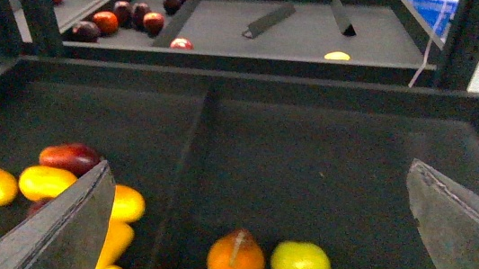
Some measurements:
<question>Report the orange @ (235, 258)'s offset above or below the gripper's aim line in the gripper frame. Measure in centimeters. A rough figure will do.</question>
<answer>Estimate: 36 cm down.</answer>
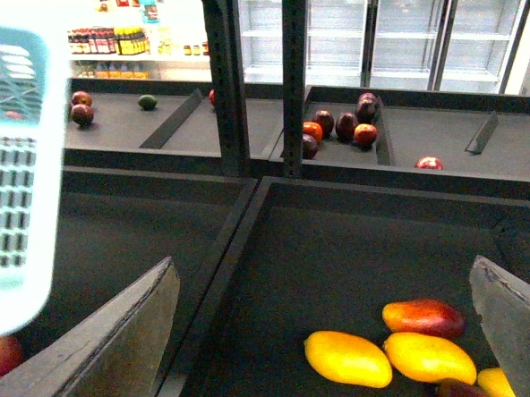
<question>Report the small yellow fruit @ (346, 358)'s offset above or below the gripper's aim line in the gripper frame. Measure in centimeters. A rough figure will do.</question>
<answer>Estimate: 37 cm down.</answer>
